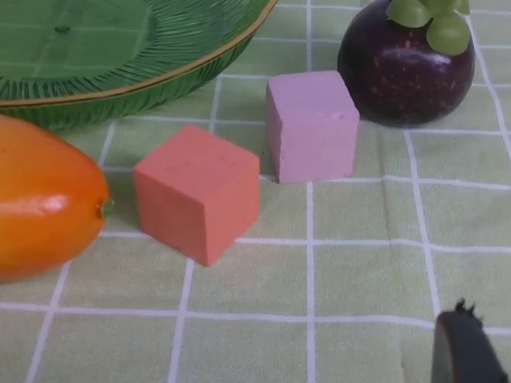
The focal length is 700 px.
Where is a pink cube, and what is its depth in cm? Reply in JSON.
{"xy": [311, 114], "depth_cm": 29.1}
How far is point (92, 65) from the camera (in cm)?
37.8
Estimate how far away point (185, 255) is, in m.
0.283
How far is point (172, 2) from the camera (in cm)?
42.7
